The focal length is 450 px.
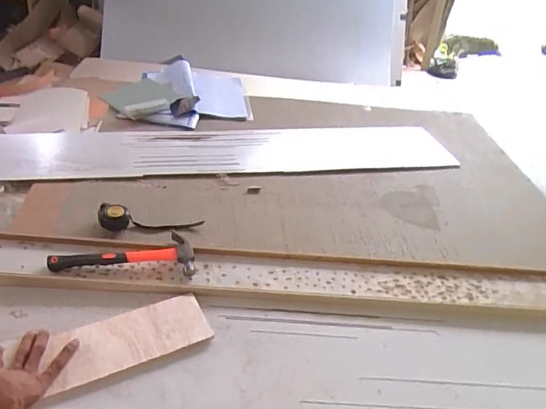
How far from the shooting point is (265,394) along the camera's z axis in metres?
0.682

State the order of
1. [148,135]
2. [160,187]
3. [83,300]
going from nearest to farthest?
1. [83,300]
2. [160,187]
3. [148,135]

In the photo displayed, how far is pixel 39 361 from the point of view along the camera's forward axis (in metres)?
0.618

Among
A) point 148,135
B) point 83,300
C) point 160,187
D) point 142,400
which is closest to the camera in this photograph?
point 142,400

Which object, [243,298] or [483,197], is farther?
[483,197]

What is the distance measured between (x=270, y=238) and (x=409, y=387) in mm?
381

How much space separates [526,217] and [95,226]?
1.037m

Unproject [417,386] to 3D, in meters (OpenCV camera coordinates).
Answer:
(0.224, 0.287, 0.739)

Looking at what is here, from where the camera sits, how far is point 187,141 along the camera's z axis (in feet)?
3.929

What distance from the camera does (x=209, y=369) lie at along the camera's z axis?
69.0 centimetres

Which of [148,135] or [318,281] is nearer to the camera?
[318,281]

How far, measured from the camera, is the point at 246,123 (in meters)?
1.326

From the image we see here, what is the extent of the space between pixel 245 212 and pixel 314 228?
6.23 inches

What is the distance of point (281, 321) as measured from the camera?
2.588 feet

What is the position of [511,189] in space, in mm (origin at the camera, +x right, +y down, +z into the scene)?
(628, -40, 1285)

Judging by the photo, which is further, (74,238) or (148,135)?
(148,135)

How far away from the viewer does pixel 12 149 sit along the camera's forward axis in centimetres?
105.4

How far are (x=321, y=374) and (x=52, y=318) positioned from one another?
0.447 metres

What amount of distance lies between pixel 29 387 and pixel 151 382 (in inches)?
6.70

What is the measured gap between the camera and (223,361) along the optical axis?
0.708 m

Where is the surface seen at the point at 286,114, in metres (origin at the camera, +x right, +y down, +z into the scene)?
(0.039, -0.290, 1.468)

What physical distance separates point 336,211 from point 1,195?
5.680ft

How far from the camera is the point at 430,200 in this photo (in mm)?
1154
